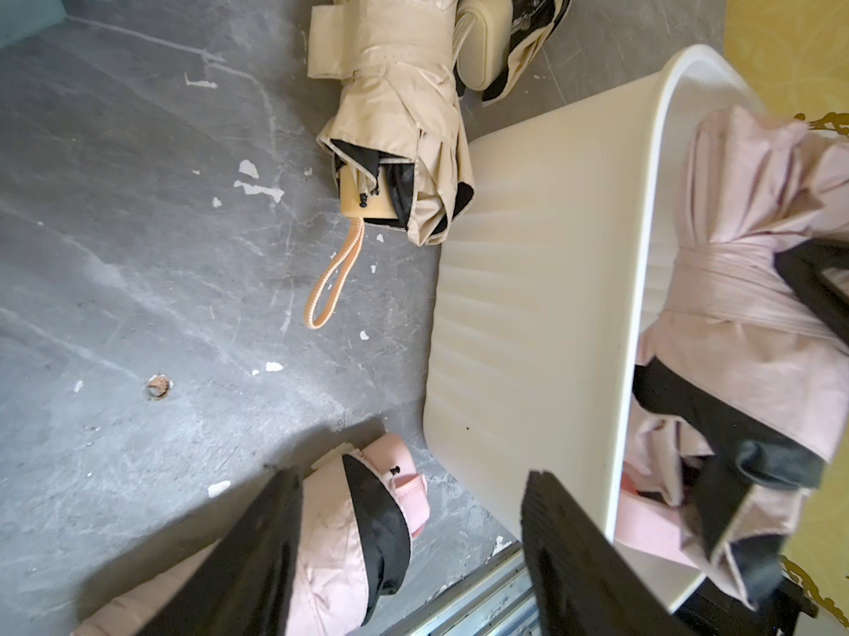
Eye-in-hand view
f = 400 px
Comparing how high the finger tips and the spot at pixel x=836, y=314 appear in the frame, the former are lower.
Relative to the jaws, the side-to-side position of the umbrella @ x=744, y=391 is 13cm right.
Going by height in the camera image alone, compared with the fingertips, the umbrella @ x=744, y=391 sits higher.
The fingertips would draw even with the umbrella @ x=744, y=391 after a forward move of 6cm.
